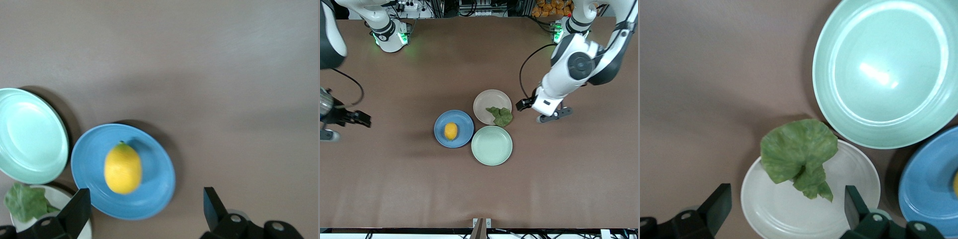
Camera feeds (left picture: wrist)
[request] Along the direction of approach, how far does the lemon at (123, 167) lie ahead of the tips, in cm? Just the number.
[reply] 14.1
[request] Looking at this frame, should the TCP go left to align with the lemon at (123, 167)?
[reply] Yes.
